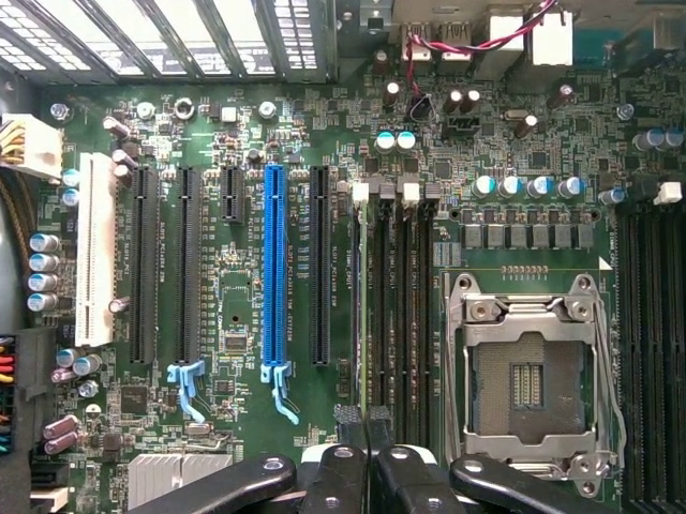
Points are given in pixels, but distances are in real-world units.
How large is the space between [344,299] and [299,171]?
64 mm

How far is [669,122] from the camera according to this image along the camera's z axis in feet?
0.656

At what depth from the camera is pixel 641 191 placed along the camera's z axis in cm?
18.5

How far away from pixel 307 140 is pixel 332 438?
140 millimetres

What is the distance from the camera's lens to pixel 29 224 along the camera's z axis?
19.5 centimetres

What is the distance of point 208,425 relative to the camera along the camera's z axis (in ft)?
0.636

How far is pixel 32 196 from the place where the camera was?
19.6 cm

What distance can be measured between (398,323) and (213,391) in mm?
91

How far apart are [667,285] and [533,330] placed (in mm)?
69

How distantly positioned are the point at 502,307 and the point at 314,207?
9.7cm

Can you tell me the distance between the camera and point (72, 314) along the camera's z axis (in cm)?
19.6

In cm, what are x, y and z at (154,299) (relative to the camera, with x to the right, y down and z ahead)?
(-8.7, 1.7, 19.5)

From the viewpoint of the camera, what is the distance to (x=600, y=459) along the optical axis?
7.45 inches

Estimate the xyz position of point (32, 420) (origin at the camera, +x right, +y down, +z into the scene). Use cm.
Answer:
(-13.3, 6.8, 17.9)

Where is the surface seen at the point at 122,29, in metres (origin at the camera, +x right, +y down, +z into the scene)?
(-0.084, -0.089, 0.160)

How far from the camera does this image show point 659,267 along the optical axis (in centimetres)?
19.5

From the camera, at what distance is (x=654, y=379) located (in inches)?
7.58

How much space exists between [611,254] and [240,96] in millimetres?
191
